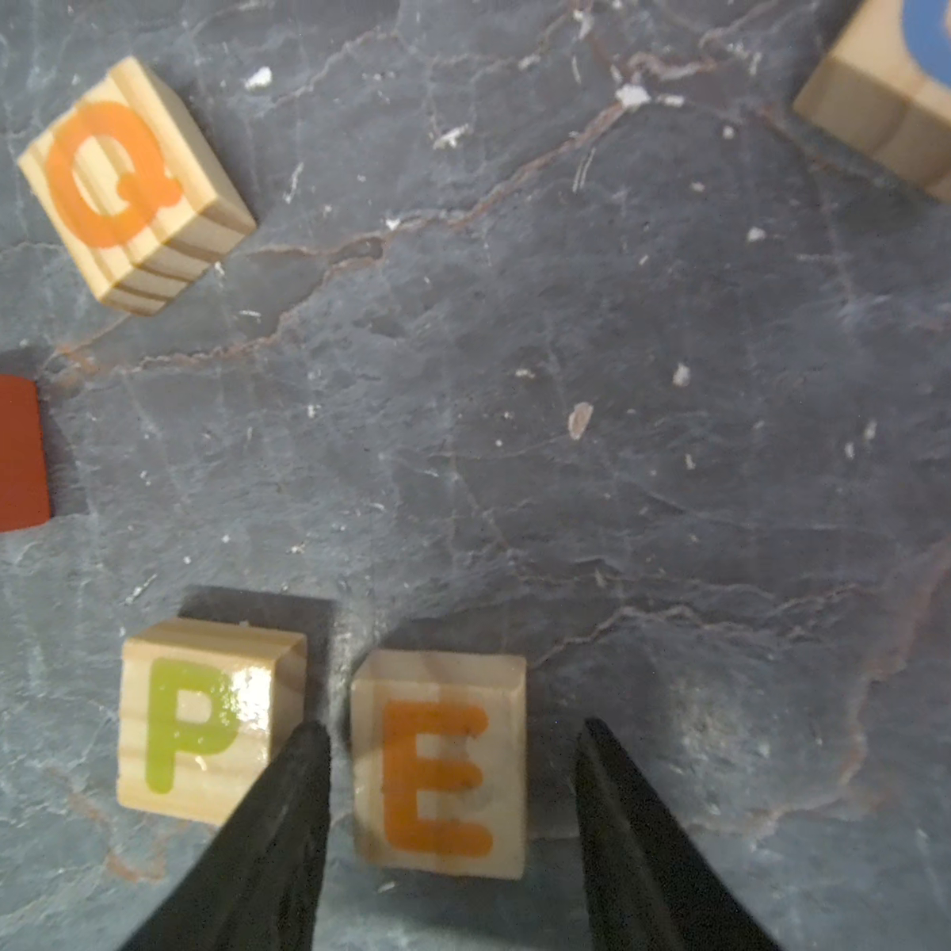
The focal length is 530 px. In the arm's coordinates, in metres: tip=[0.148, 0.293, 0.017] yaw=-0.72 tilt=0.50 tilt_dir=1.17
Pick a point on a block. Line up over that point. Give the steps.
Block: at (438, 708)
Where the gripper would land: (458, 764)
Offset right in the image ≈ -0.003 m
Offset up in the image ≈ 0.012 m
Image right, in the arm's axes = (cos(yaw), sin(yaw)) = (cos(-0.72), sin(-0.72)) = (0.752, -0.659)
Image up, in the arm's axes = (-sin(yaw), cos(yaw)) = (0.659, 0.752)
Move = offset right · image right + offset up · image up = -0.003 · (0.752, -0.659) + 0.012 · (0.659, 0.752) = (0.006, 0.011) m
New position = tip + move = (0.148, 0.293) + (0.006, 0.011) = (0.154, 0.304) m
Distance to move = √(0.006² + 0.011²) = 0.013 m
Lined up before moving (within 0.02 m)? 0.013 < 0.02, so yes
